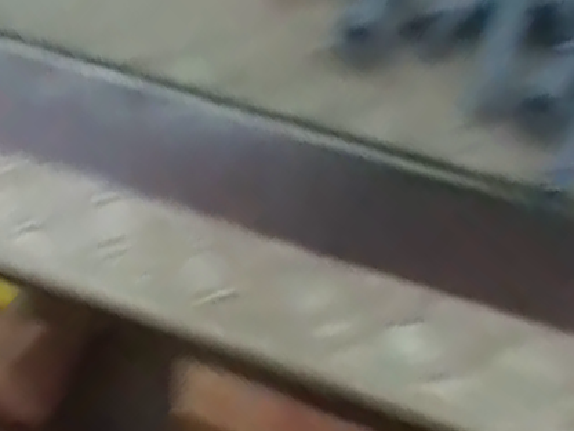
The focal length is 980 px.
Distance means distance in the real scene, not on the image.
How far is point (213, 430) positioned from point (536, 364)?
0.80 m

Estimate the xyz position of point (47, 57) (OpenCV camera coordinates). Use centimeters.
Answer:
(-8.8, -5.8, 35.4)

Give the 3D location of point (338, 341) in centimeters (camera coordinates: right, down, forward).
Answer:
(1.6, 4.0, 31.0)

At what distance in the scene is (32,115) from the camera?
0.34m

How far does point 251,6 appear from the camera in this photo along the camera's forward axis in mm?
379

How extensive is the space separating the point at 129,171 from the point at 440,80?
0.12 m

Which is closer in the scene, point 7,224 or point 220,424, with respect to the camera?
point 7,224

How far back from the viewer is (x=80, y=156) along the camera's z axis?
1.087 ft

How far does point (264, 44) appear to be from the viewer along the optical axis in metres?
0.37

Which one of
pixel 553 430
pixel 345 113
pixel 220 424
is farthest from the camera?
pixel 220 424

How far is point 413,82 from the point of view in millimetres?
362

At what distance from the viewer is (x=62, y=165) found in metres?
0.33

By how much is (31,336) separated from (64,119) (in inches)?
25.24

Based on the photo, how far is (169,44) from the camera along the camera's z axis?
14.40 inches

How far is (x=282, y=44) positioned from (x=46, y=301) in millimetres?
610

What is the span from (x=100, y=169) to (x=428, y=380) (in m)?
0.13

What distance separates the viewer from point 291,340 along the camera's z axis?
1.019ft

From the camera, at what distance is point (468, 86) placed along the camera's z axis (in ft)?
1.17

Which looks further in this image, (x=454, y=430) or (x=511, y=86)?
(x=511, y=86)

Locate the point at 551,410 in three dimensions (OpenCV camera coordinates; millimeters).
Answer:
(79, 59, 300)

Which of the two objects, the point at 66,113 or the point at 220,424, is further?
the point at 220,424

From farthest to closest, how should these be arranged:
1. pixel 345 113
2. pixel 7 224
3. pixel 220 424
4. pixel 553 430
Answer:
pixel 220 424 > pixel 345 113 > pixel 7 224 > pixel 553 430

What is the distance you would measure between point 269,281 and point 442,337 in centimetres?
5.7
